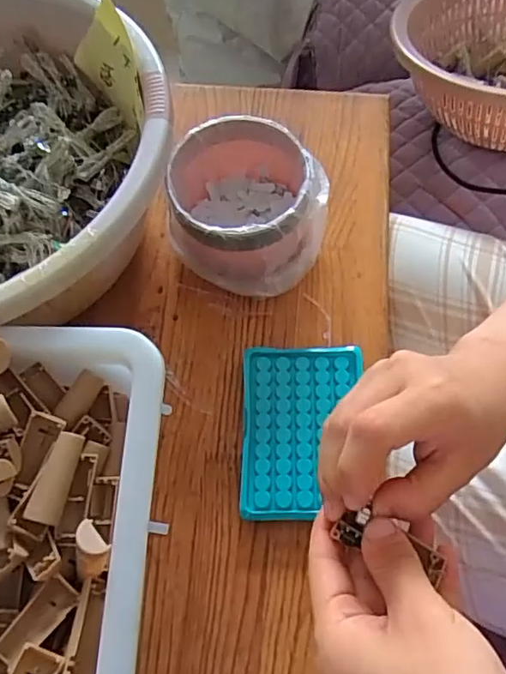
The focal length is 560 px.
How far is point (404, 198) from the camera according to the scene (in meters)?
0.62

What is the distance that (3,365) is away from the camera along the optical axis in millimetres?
332

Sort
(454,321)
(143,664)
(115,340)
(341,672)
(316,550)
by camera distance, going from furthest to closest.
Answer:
(454,321)
(143,664)
(115,340)
(316,550)
(341,672)

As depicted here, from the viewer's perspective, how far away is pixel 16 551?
0.30m

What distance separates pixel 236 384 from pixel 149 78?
246 millimetres

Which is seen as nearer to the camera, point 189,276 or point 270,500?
point 270,500

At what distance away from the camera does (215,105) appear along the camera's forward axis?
1.909ft

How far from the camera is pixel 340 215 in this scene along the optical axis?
51.6 cm

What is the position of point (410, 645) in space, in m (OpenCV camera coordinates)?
(0.056, 0.109, 0.201)

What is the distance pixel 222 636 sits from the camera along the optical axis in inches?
15.59

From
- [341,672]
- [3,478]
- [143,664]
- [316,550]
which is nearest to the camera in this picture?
[341,672]

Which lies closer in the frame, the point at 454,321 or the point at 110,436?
the point at 110,436

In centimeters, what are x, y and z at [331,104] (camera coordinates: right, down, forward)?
(8.0, -23.7, 55.2)

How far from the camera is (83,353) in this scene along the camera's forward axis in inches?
13.91

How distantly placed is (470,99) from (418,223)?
124 mm

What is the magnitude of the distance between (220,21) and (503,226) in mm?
657

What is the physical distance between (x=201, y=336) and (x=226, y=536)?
0.16m

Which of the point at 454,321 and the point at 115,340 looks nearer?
the point at 115,340

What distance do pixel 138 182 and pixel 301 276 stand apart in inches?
6.59

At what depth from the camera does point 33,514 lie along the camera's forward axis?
314 millimetres

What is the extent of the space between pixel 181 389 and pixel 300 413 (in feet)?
0.33

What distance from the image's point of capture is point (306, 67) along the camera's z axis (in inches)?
30.49

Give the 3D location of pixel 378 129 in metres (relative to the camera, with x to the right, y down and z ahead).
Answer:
(0.126, -0.208, 0.543)
